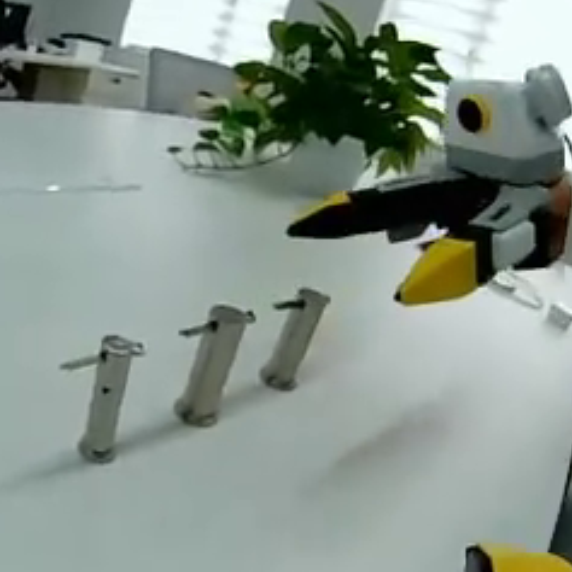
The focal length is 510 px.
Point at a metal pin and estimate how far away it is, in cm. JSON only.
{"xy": [310, 302], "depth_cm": 30.4}
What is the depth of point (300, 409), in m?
0.317
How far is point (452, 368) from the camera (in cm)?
43.7
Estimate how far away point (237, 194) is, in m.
0.744
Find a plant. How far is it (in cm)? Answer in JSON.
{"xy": [336, 85], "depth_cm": 77.9}
